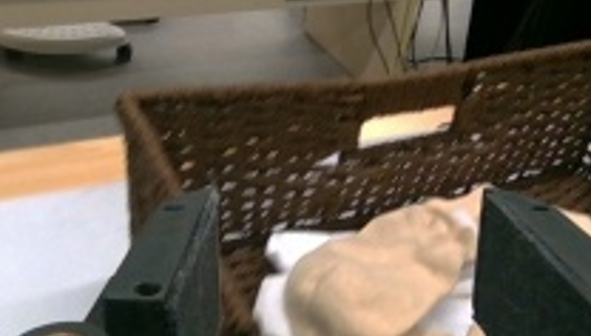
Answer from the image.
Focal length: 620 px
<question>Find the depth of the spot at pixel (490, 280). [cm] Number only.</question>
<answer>10.1</answer>
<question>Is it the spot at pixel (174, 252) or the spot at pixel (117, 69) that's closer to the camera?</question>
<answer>spot at pixel (174, 252)</answer>
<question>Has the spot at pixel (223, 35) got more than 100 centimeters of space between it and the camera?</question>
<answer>yep</answer>
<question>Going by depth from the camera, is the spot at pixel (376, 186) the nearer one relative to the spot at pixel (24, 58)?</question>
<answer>yep</answer>
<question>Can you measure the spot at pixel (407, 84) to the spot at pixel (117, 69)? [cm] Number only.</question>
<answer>175.8</answer>
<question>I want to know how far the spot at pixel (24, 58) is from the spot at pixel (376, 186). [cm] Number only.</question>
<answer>186.9</answer>
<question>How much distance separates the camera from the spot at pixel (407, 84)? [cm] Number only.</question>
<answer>39.7</answer>
